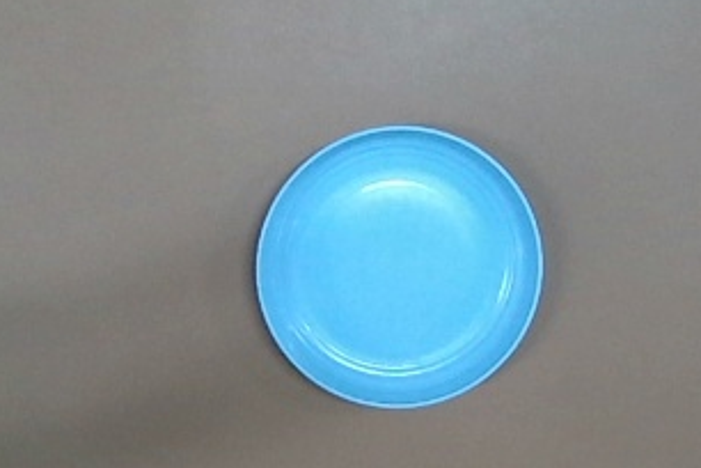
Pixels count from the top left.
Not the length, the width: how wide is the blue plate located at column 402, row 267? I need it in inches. 7.9in.
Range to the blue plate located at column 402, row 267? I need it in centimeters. 63.1cm.
